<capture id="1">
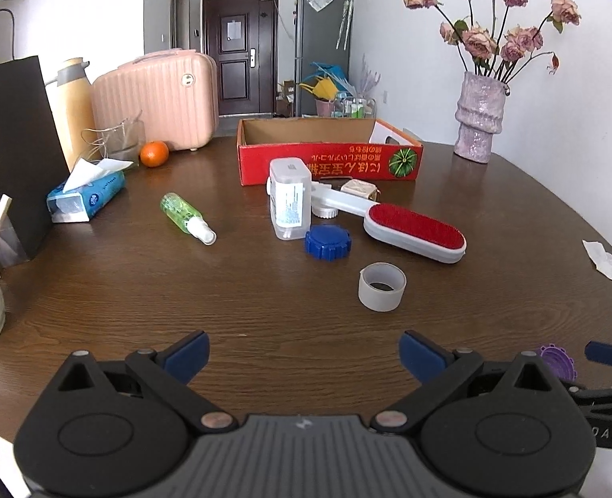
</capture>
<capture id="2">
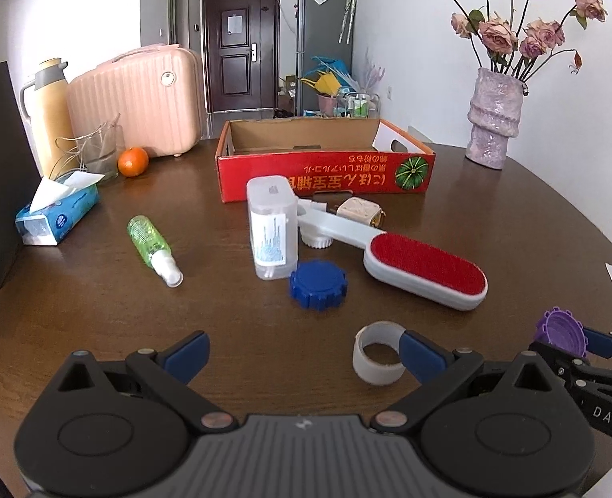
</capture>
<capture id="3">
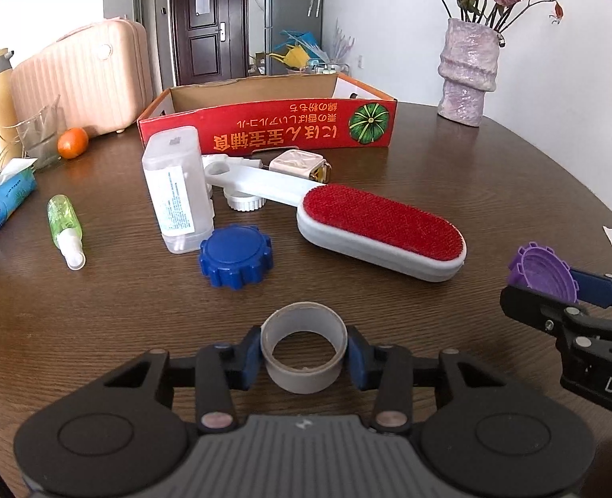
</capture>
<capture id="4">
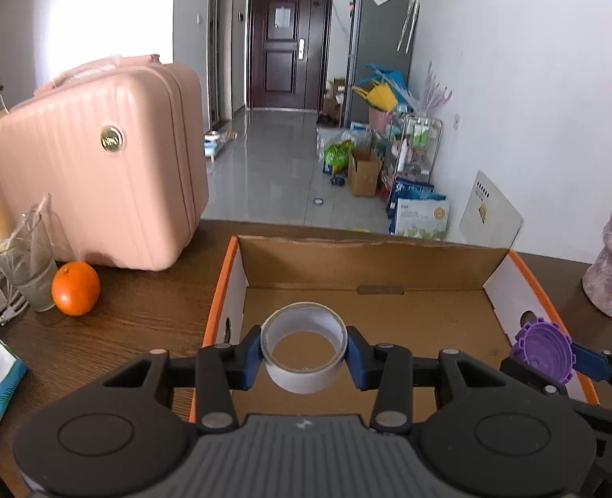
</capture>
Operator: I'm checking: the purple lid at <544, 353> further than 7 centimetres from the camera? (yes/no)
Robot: yes
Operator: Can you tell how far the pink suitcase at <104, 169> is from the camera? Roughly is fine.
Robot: 24 centimetres
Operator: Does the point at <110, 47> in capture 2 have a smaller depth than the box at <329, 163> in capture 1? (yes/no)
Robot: no
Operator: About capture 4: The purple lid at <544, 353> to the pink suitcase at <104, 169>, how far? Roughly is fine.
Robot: 40 centimetres
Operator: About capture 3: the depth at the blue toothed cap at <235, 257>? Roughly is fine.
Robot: 20 centimetres
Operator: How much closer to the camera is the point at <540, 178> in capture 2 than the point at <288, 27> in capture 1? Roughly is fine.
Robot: 308 centimetres
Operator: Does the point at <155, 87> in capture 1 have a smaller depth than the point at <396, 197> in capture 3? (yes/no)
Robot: no
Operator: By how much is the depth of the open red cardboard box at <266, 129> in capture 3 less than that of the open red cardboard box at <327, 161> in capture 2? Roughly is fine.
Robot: 6 centimetres
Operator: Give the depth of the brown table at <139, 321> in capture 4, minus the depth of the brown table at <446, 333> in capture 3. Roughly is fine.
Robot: 11 centimetres
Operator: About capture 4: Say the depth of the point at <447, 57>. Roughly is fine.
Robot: 148 centimetres
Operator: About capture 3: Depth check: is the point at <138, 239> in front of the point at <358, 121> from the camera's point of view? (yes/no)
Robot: yes
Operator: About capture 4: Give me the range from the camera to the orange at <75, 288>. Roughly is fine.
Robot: 25 centimetres
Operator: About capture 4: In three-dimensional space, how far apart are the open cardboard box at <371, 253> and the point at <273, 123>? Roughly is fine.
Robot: 372 centimetres
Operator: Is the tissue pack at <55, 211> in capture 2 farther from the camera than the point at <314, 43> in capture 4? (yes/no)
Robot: no
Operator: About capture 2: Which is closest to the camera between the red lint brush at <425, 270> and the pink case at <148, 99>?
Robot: the red lint brush
